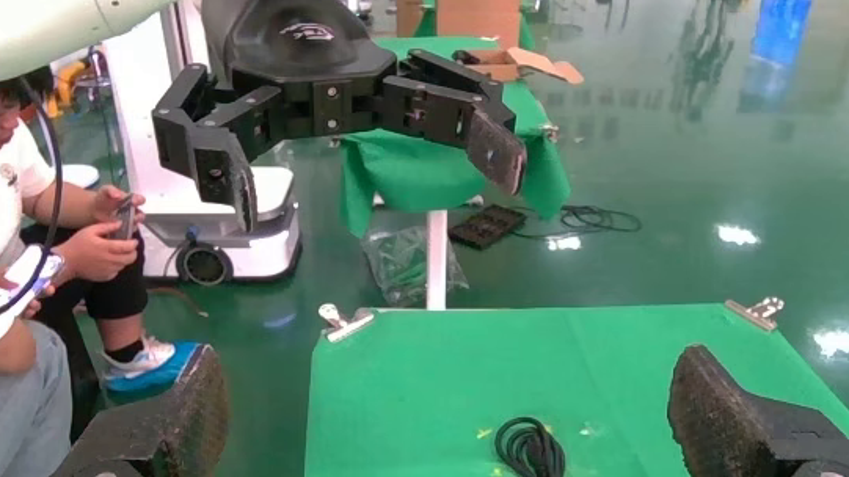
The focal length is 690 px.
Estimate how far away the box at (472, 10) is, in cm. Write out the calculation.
Physical size ≈ 27.5 cm
Edge pixels: (437, 10), (520, 10)
Size in pixels = 520 - 437 = 83 px
Depth = focal length * physical size / size in pixels = 690 * 27.5 / 83 = 228.6 cm
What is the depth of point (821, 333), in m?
1.684
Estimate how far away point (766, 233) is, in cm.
207.9
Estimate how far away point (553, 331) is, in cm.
87.4
